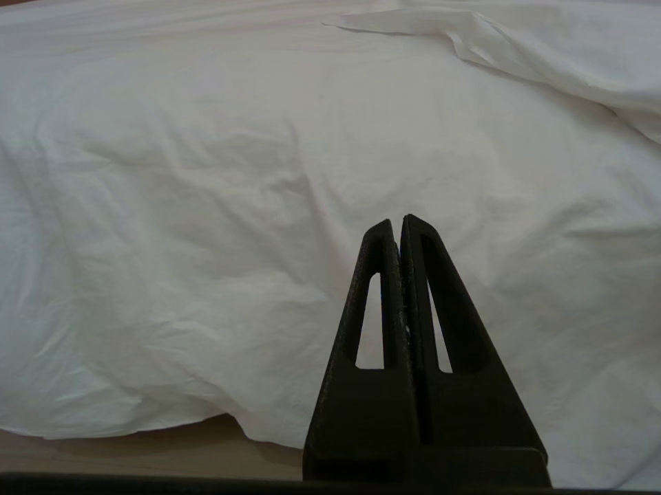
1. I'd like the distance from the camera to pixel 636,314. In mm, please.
411 millimetres
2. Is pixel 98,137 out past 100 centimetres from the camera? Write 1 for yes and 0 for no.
0
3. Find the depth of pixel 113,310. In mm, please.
476 millimetres
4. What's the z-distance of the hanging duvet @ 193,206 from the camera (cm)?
44 centimetres
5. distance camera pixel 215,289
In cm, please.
46 centimetres
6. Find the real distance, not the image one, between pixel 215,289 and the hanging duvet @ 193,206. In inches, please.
3 inches
